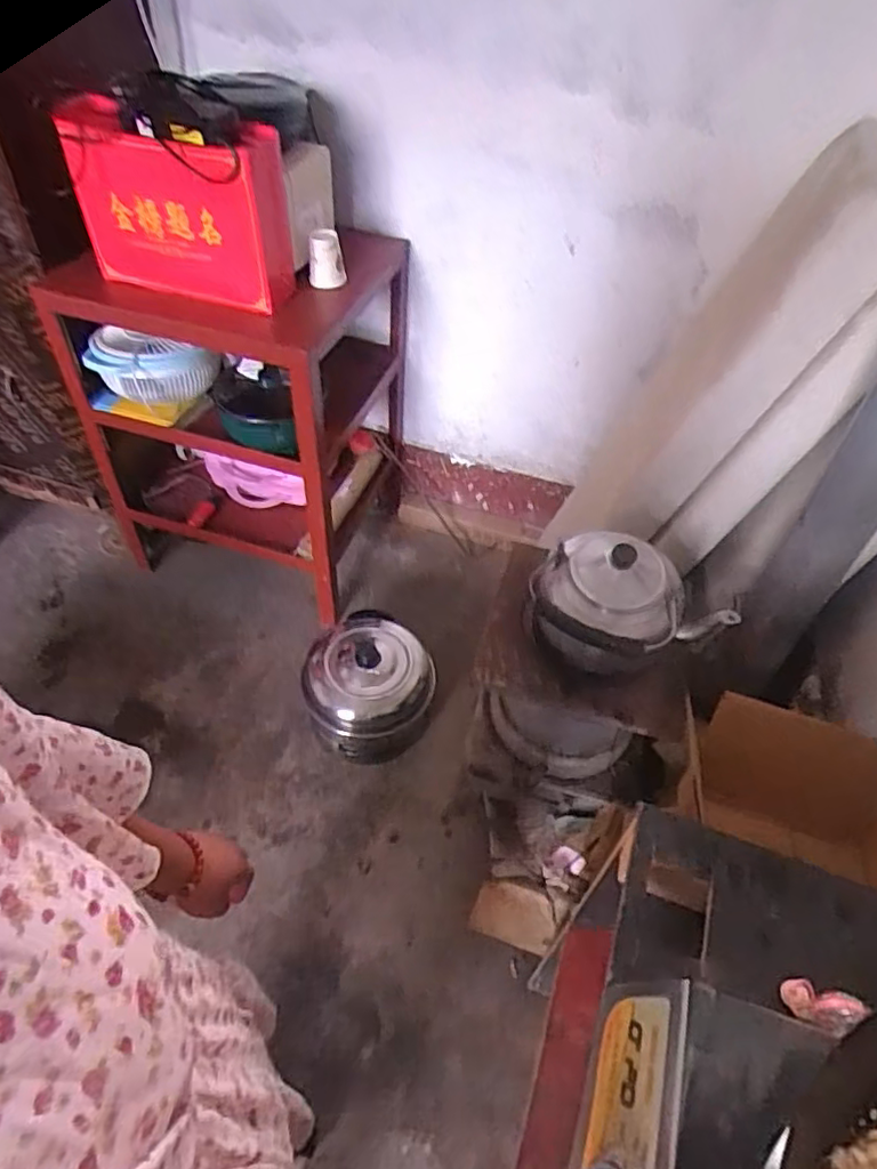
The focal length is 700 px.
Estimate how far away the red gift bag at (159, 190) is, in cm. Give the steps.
Opposite edges: (75, 196), (286, 196)
True size ≈ 38.6 cm
Size in the image = 286 - 75 = 211 px
Depth = focal length · true size / size in the image = 700 · 38.6 / 211 = 128.1 cm
